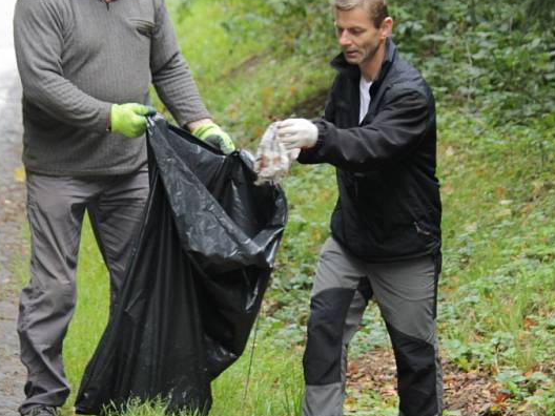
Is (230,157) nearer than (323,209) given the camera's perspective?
Yes

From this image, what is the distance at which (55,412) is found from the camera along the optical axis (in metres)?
10.2

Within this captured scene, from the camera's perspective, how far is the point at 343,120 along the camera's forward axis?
9.88 m

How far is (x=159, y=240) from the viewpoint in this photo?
984 centimetres

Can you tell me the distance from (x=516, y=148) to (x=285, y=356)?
4.86 metres

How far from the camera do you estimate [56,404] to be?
33.6 feet

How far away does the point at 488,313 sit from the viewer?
1362 centimetres

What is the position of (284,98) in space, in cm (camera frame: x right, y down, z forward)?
(7, -110, 2383)

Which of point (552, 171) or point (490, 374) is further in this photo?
point (552, 171)

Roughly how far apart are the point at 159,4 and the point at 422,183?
1605 millimetres

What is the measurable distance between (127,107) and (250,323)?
40.6 inches

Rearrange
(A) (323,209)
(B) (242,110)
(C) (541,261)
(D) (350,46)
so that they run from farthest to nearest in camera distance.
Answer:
(B) (242,110) > (A) (323,209) > (C) (541,261) > (D) (350,46)

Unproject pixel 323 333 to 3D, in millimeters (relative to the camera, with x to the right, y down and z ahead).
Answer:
(189, 519, 9815)

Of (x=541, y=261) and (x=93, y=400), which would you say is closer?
(x=93, y=400)

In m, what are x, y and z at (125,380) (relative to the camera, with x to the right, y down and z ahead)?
(-0.63, 0.72, 9.90)

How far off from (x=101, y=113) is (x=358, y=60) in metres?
1.08

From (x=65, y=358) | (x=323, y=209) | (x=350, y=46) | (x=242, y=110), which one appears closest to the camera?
(x=350, y=46)

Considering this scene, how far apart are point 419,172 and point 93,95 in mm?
1479

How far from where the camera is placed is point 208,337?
10023 mm

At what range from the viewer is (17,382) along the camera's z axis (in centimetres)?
1191

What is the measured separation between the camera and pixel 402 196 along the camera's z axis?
9.60 metres

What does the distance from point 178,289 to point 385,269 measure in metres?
0.86

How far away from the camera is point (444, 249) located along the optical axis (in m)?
16.1
